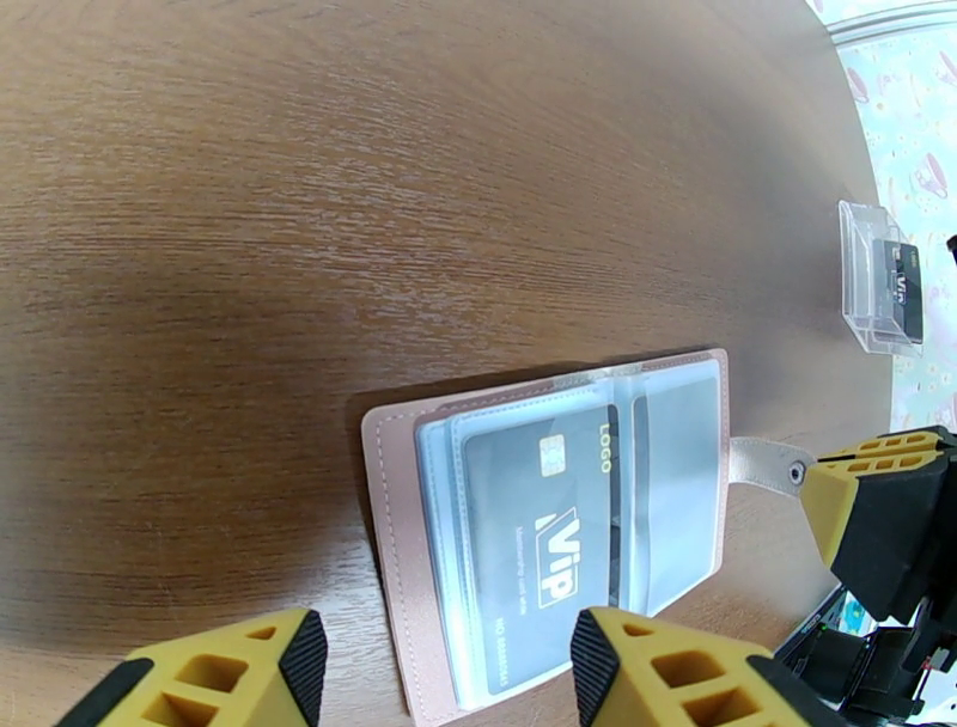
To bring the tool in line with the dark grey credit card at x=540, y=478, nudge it right.
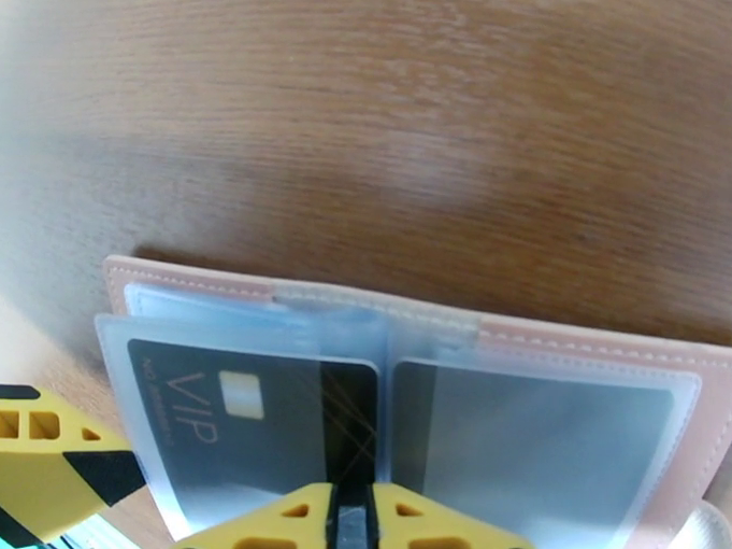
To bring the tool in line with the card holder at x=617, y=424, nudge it right.
